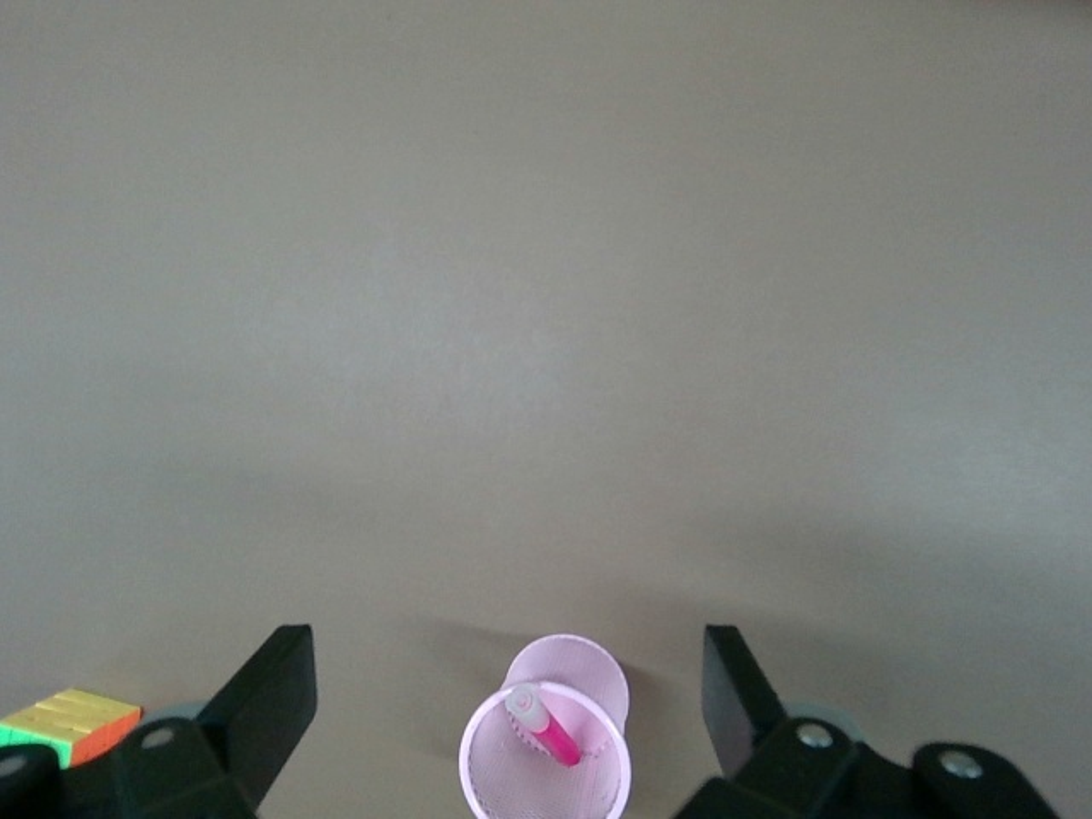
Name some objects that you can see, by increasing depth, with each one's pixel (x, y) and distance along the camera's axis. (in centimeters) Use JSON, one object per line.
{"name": "pink marker", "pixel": [522, 703], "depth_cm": 33.2}
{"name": "pink cup", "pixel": [504, 772], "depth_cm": 38.8}
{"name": "Rubik's cube", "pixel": [79, 726], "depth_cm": 44.1}

